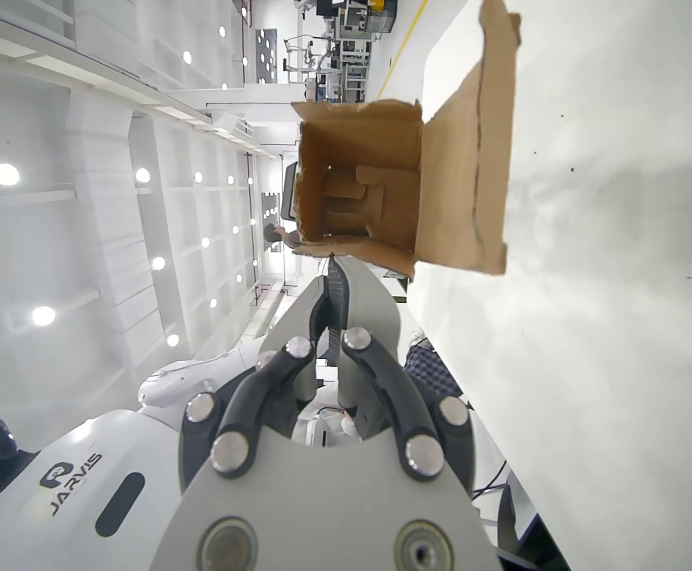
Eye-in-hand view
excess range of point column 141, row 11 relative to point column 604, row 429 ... 3.3 metres
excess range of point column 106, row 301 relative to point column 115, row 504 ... 3.4 metres
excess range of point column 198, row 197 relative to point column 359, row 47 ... 1.5 metres
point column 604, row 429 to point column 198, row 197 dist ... 6.2 metres
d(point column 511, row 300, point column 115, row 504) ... 0.5 metres
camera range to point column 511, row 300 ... 0.3 metres
